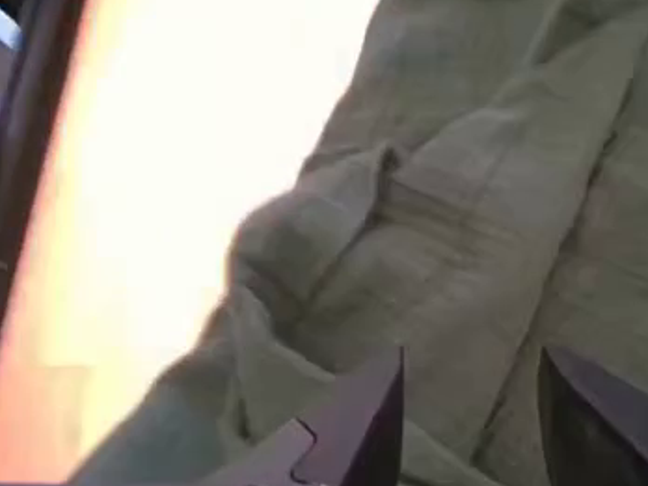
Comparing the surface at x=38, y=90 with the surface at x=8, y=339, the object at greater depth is the surface at x=38, y=90.
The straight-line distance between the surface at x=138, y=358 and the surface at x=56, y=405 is 38 millimetres.
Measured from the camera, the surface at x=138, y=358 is 247 millimetres away.
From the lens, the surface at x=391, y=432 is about 85 millimetres away.
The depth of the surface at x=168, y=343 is 245 millimetres.
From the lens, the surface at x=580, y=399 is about 78 millimetres away.
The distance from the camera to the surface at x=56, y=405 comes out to 250 millimetres.
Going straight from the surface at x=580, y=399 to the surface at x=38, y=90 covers 322 millimetres.
